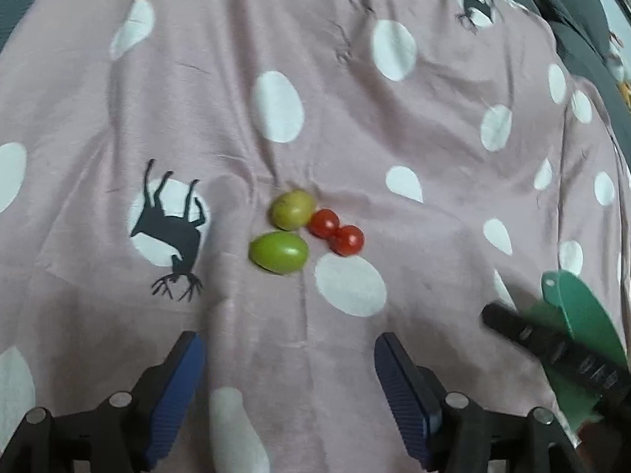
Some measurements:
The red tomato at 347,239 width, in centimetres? About 3.0 cm, judging by the image.
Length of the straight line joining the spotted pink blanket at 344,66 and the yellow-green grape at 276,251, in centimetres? ~22.7 cm
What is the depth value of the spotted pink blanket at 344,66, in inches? Somewhere near 11.8 in.
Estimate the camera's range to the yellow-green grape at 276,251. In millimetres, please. I'd estimate 237 mm.
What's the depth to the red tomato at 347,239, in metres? That's 0.279 m.
